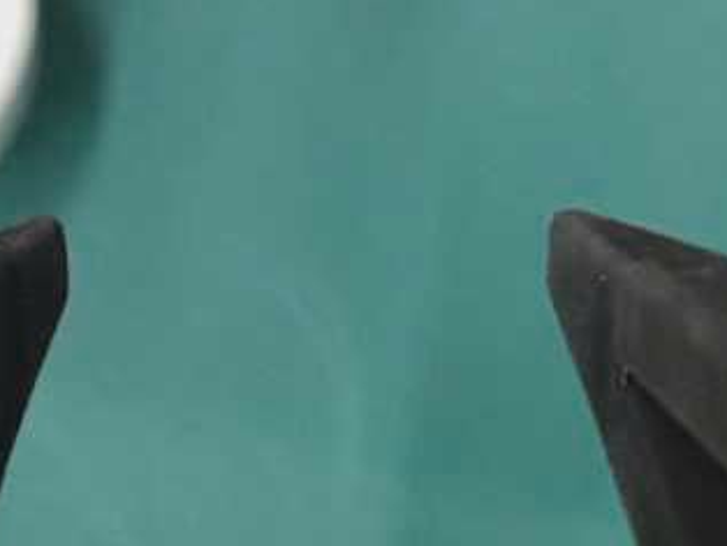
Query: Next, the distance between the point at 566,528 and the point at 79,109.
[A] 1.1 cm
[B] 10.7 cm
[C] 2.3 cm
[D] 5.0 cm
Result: [B]
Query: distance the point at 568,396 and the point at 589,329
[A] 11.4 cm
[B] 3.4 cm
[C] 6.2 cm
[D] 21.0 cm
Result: [A]
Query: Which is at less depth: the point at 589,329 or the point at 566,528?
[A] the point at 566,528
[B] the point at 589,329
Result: [B]
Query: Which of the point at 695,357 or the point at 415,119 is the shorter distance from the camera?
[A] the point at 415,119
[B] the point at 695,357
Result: [B]
